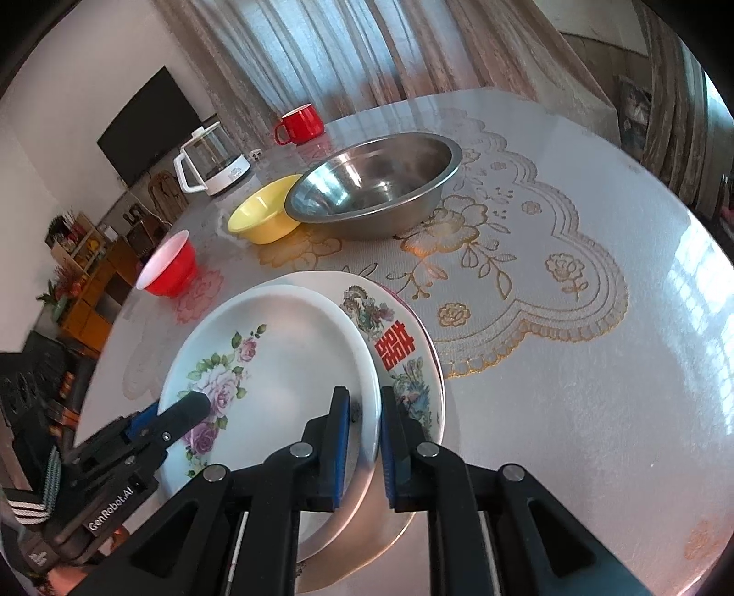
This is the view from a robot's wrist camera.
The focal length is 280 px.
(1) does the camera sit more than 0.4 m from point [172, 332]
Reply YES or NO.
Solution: NO
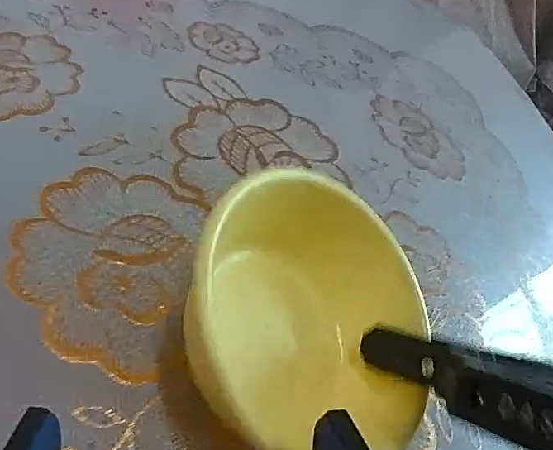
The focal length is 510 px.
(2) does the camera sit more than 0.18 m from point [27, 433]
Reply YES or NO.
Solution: NO
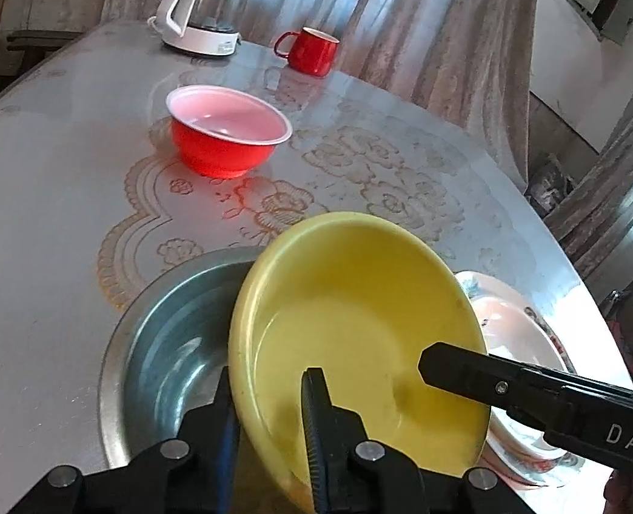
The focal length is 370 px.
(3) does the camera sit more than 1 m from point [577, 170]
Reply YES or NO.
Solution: YES
